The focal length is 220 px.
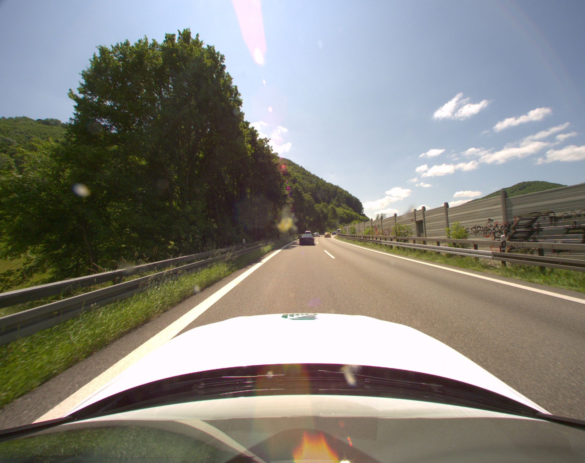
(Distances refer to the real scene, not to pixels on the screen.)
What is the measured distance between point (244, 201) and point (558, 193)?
2739 centimetres

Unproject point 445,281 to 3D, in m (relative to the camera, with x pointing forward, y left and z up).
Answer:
(6.54, -4.46, -1.51)

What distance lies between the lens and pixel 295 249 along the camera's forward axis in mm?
20365

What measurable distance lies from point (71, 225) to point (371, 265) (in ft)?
53.5

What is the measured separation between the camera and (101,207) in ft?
42.3

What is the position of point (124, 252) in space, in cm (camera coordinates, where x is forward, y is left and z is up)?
(1381, 1089, -137)

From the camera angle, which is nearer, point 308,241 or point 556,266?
point 556,266

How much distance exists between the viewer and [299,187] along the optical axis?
62.8 metres

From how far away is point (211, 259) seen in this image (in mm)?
7868

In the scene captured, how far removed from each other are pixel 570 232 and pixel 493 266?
8.67ft

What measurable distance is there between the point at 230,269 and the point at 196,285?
2953mm

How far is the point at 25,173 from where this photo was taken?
10.4m

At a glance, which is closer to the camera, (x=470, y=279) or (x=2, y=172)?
(x=470, y=279)

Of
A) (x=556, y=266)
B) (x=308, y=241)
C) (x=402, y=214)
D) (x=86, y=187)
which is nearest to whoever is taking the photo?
(x=556, y=266)

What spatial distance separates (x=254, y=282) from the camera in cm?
680

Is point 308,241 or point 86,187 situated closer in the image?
point 86,187

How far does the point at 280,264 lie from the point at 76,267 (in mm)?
13998

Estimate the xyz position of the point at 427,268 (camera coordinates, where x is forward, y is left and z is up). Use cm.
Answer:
(889, -530, -154)

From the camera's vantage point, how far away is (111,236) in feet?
44.1

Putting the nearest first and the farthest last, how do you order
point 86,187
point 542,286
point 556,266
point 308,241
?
point 542,286
point 556,266
point 86,187
point 308,241

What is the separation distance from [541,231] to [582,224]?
118 centimetres

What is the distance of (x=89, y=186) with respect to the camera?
12243 millimetres

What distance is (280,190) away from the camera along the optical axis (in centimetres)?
3738
